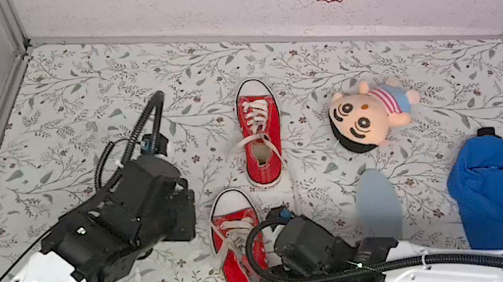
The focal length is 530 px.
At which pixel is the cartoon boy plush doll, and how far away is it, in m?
(361, 119), 0.992 m
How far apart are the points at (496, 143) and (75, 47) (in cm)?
93.1
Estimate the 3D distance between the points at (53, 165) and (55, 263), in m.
0.53
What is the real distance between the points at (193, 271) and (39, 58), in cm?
63.1
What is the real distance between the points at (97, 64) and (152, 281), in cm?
52.9
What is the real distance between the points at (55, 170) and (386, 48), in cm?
77.1
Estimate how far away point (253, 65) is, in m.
1.20
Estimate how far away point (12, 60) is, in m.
1.27
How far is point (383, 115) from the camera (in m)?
1.01
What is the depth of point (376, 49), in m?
1.23
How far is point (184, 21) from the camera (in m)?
1.25
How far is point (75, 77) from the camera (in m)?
1.17
